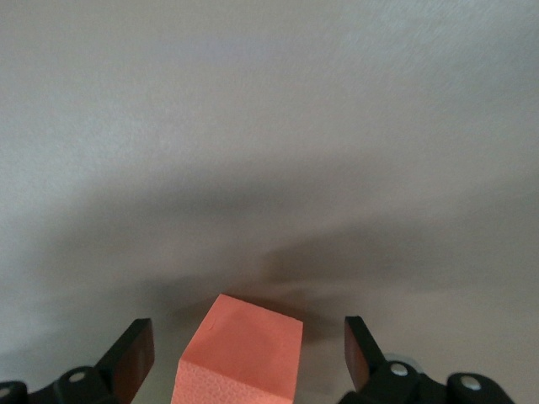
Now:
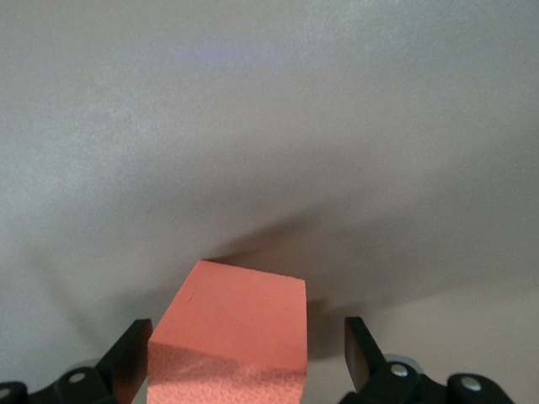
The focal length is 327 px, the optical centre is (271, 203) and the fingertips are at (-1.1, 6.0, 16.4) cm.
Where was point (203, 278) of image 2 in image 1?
[222, 311]
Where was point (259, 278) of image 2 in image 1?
[267, 316]
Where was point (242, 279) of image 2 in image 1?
[253, 315]
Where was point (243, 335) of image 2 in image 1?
[249, 365]
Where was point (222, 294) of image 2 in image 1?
[236, 328]
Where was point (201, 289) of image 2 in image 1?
[220, 322]
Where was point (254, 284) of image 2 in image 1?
[261, 321]
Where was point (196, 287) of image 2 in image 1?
[216, 320]
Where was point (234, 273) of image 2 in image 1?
[247, 308]
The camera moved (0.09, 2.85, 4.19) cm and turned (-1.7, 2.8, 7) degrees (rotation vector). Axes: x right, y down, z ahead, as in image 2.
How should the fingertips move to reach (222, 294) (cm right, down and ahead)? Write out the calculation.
Same point in image 1: (236, 328)
Lens distortion: small
With the camera's turn undone = (236, 328) rotated by (1.7, -2.8, -7) degrees = (235, 322)
Disparity in y = 322 − 294 = 28 px
Pixels from centre = 322 − 203 = 119 px
Depth = (focal length × move down − pixels from centre × move ahead) / disparity = (327 × 2.85 − 119 × 4.19) / 28 = (931.95 − 498.61) / 28 = 433.34 / 28 = 15.5 cm
Right of the camera = (x − centre x) × depth / focal length = (222 − 271) × 15.5 / 327 = -2.3 cm
Down from the camera = (y − centre y) × depth / focal length = (294 − 203) × 15.5 / 327 = 4.3 cm
Offset = (right, down, depth) − fingertips = (-2.3, 4.3, 15.5) − (-1.1, 6.0, 16.4) = (-1.2, -1.7, -0.9) cm
Between the fingers? maybe
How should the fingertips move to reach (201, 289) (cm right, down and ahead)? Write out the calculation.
Same point in image 1: (220, 322)
Lens distortion: small
With the camera's turn undone = (220, 322) rotated by (1.7, -2.8, -7) degrees = (218, 318)
Disparity in y = 318 − 289 = 29 px
Pixels from centre = 318 − 203 = 115 px
Depth = (focal length × move down − pixels from centre × move ahead) / disparity = (327 × 2.85 − 115 × 4.19) / 29 = (931.95 − 481.85) / 29 = 450.1 / 29 = 15.5 cm
Right of the camera = (x − centre x) × depth / focal length = (201 − 271) × 15.5 / 327 = -3.3 cm
Down from the camera = (y − centre y) × depth / focal length = (289 − 203) × 15.5 / 327 = 4.1 cm
Offset = (right, down, depth) − fingertips = (-3.3, 4.1, 15.5) − (-1.1, 6.0, 16.4) = (-2.2, -1.9, -0.9) cm
Between the fingers? no
